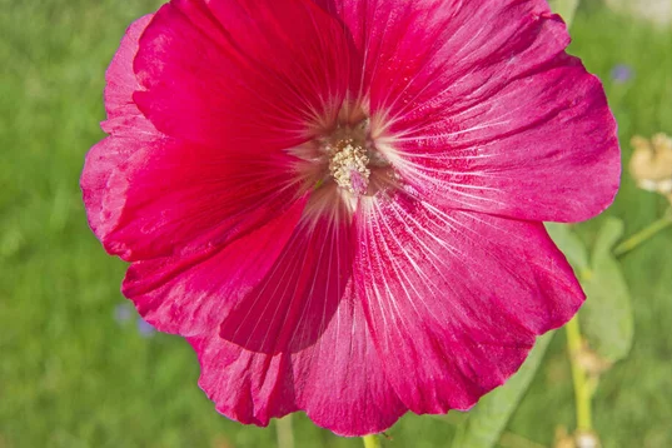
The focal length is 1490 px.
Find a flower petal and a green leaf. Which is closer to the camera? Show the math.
Flower petal: pixel (496, 104), depth ≈ 30.7 cm
Green leaf: pixel (607, 298), depth ≈ 39.6 cm
Depths: 30.7 < 39.6
Closer to the camera: flower petal
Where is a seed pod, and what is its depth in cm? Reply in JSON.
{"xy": [661, 164], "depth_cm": 37.5}
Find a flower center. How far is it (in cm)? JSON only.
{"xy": [351, 167], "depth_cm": 33.7}
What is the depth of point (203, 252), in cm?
30.4
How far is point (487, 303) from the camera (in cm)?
30.9
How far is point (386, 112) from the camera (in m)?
0.325
